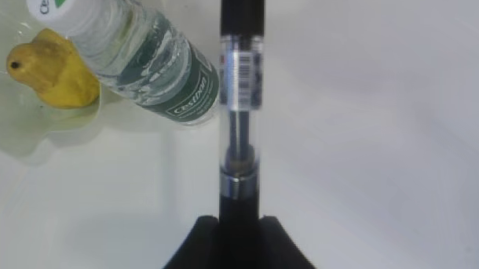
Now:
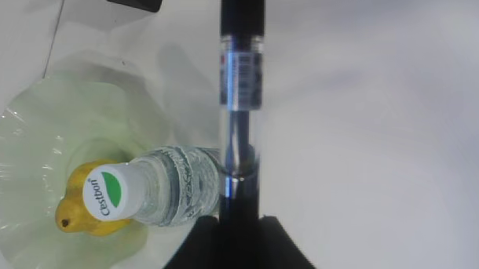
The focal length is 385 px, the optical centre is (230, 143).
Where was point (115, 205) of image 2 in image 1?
[58, 5]
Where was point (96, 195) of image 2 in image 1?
out of view
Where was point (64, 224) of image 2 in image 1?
[14, 66]
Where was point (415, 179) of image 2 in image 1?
[393, 152]
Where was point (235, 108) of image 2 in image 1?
moved
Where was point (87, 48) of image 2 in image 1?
out of view
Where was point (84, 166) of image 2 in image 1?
hidden
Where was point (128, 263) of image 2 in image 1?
[69, 149]
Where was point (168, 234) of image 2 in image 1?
[121, 132]
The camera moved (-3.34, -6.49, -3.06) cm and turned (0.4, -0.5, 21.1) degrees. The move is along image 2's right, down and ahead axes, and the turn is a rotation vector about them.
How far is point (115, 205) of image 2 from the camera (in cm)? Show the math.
Same point in image 1: (58, 5)
Lens distortion: small
Corrected for the turn = (58, 5) rotated by (-0.4, 0.5, -21.1) degrees = (25, 79)
Disparity in y = 79 − 205 = -126 px
Pixels from centre = 79 − 143 = -64 px
Depth = (focal length × move down − pixels from centre × move ahead) / disparity = (385 × (-6.49) − (-64) × (-3.06)) / (-126) = (-2498.65 − 195.84) / (-126) = -2694.49 / (-126) = 21.4 cm
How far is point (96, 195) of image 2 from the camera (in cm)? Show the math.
Same point in image 1: out of view, so can't triangulate
Estimated depth ≈ 21.9 cm
